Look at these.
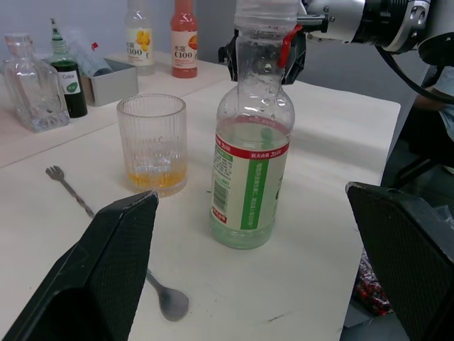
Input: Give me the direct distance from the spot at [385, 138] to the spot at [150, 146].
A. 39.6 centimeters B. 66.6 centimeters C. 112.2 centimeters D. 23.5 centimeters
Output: A.
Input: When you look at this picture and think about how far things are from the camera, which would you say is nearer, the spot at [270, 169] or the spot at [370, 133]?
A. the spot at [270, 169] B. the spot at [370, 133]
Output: A.
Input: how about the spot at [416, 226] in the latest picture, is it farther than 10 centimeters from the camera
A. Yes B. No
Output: B.
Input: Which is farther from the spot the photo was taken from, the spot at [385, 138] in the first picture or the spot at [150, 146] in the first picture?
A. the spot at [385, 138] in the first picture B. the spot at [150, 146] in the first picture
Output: A.
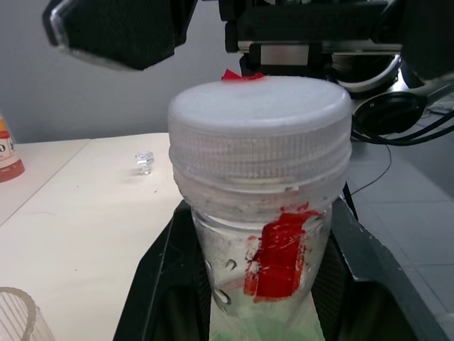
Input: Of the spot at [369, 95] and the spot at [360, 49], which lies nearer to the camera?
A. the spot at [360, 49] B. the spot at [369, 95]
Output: A.
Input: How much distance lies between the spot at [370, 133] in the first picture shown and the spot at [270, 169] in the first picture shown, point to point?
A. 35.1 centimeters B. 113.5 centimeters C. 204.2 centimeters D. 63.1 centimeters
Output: A.
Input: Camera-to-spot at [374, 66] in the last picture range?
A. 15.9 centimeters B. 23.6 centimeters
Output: B.
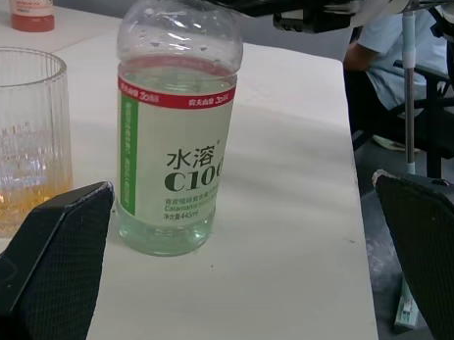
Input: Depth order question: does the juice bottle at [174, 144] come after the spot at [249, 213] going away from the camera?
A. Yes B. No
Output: B.
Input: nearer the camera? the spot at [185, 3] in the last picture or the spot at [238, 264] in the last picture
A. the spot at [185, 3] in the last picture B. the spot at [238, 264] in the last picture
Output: A.
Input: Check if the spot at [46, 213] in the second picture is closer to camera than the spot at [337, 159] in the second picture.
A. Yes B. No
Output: B.
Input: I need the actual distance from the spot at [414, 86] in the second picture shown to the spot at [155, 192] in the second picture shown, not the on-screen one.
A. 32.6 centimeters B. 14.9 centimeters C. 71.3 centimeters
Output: A.
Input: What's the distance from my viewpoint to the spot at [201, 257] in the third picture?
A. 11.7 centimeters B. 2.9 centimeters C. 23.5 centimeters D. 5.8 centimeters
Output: C.
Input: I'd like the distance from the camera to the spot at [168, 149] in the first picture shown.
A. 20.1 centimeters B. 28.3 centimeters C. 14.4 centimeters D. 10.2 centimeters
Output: B.
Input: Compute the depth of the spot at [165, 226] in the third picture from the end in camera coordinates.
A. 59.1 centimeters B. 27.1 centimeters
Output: B.
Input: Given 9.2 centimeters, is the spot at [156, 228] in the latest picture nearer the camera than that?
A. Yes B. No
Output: B.
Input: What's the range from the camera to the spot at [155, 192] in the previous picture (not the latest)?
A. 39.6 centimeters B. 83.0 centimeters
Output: A.
